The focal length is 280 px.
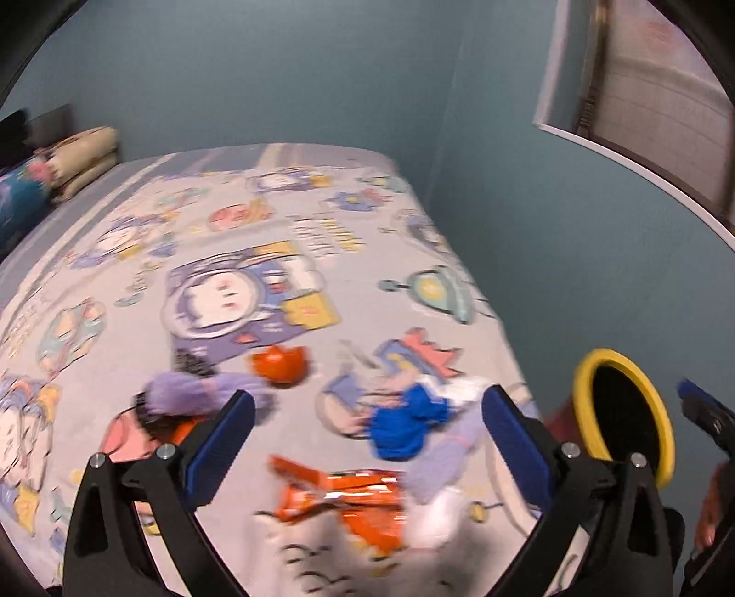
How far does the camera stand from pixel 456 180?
1.27 m

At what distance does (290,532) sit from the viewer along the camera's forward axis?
192 mm

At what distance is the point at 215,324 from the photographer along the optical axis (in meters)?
0.36

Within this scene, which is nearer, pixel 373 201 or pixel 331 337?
pixel 331 337

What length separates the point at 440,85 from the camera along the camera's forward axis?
3.790 ft

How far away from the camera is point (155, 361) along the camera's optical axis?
0.30 meters

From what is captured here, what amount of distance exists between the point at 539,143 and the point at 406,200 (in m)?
0.52

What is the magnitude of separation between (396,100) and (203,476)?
168.6cm

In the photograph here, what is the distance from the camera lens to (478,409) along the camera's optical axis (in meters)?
0.28

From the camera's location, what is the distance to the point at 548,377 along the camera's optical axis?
69.3 cm

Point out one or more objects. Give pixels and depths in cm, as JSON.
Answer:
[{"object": "printed bedspread", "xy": [239, 221], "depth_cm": 58.4}]

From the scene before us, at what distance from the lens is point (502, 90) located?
79.7cm

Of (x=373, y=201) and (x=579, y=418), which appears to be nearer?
(x=579, y=418)

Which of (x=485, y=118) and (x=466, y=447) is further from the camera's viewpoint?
(x=485, y=118)

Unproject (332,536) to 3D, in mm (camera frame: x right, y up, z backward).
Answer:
(-32, -203, -195)

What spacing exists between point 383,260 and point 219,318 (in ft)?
1.03

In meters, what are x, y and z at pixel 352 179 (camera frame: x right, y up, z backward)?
(-0.053, 0.439, -0.862)

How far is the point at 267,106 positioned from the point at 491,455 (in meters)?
1.70
